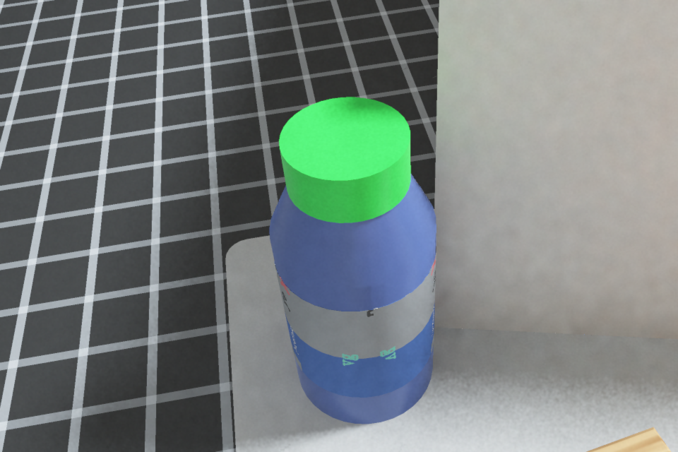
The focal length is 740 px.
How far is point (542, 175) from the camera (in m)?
0.190
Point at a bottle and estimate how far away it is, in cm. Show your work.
Pixel: (355, 260)
Endpoints: (274, 260), (435, 260)
Apparent size = 435 - 274 = 161 px
True size ≈ 4.0 cm
Depth = focal length · true size / apparent size = 740 · 4.0 / 161 = 18.4 cm
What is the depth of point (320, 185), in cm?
16.0
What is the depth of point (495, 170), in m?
0.191
